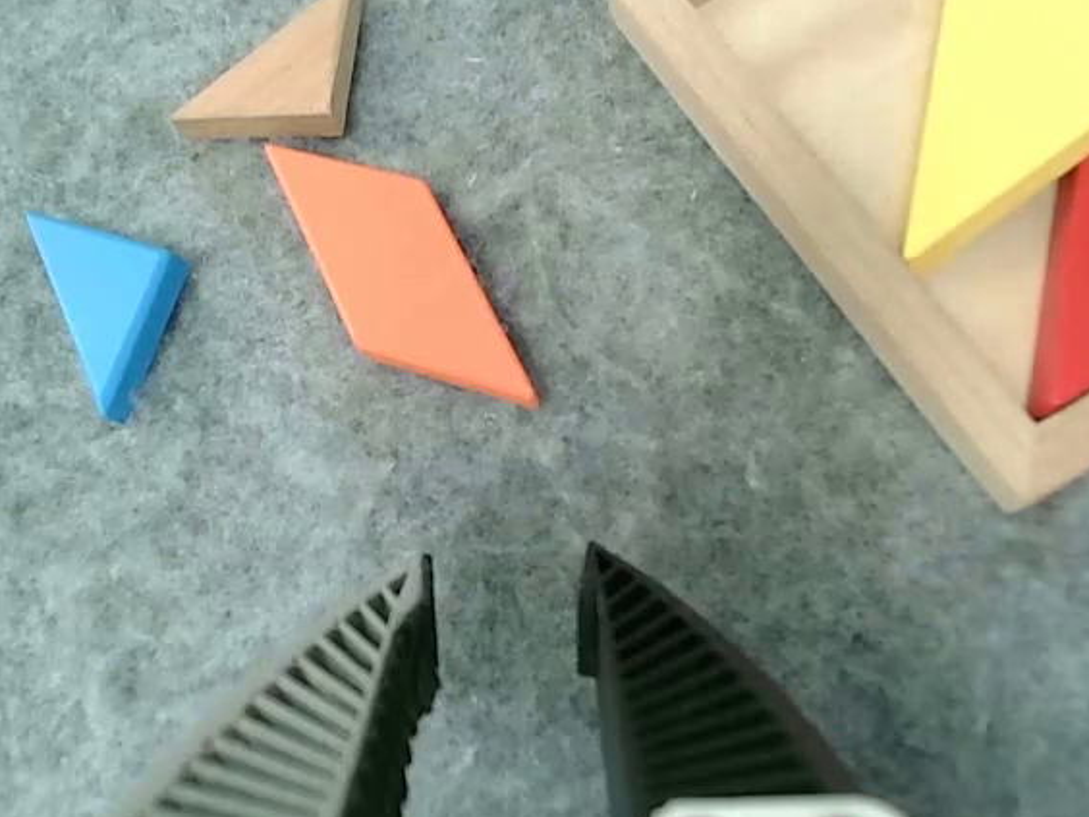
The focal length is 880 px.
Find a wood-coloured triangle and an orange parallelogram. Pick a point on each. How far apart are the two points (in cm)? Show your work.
Wood-coloured triangle: pixel (282, 87), depth: about 18.2 cm
Orange parallelogram: pixel (396, 269), depth: about 17.1 cm
Offset across the image: about 4.7 cm
Depth offset = 18.2 - 17.1 = 1.1 cm
Distance = sqrt(offset across the image^2 + depth offset^2) = sqrt(4.7^2 + 1.1^2) = 4.8 cm
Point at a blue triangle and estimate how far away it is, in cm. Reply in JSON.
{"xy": [105, 300], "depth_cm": 17.7}
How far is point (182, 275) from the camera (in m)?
0.18
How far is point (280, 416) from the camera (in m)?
0.17
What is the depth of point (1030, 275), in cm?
15.9
